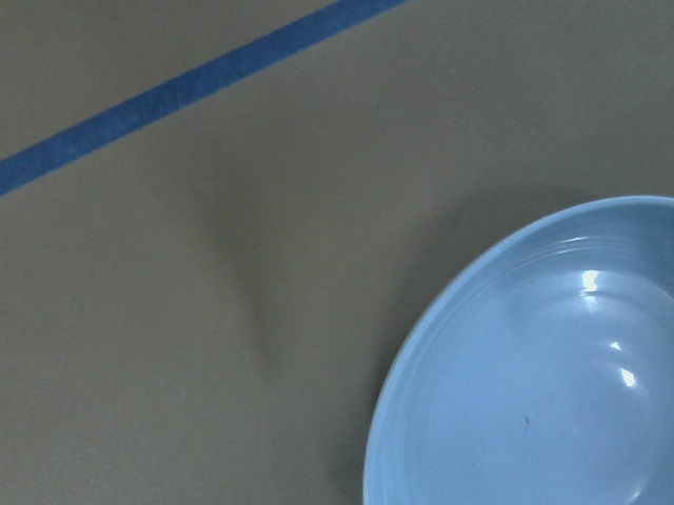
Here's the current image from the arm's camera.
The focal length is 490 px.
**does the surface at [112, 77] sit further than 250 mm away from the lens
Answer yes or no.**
no

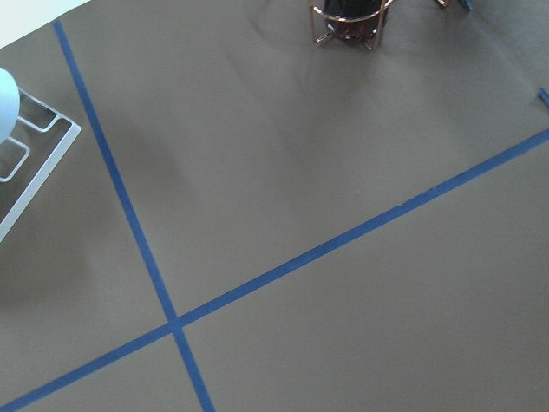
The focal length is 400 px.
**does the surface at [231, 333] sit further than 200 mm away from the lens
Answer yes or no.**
yes

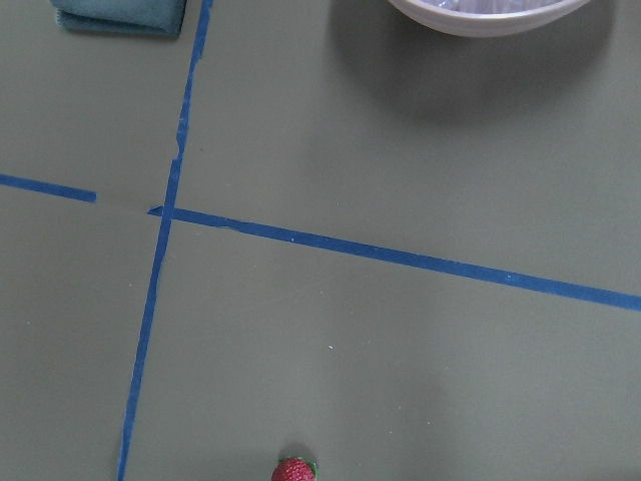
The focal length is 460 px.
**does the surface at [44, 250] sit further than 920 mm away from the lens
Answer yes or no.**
no

